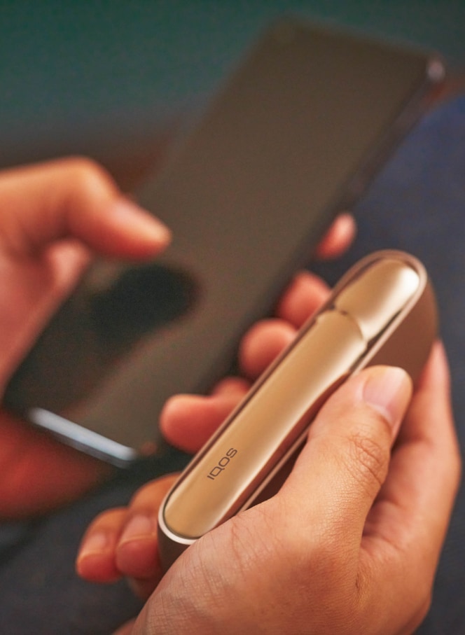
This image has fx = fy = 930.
Let me know the length of the gold iqos device at (x=301, y=388). Measure in millimetres. Leave out the unit. 97
